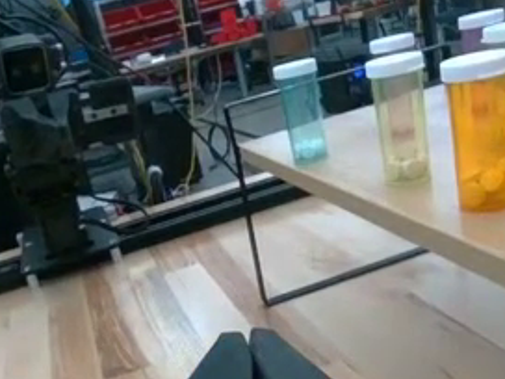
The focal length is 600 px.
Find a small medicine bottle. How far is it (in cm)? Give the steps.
Position in the image: (479, 73)
Edges: (476, 53), (480, 211)
Span in pixels = √((480 − 476)² + (211 − 53)²) = 158 px
True span ≈ 6.4 cm
Depth = focal length × true span / span in pixels = 600 × 6.4 / 158 = 24.3 cm
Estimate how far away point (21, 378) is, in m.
0.505
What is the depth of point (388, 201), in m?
0.289
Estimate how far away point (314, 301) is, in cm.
51.9
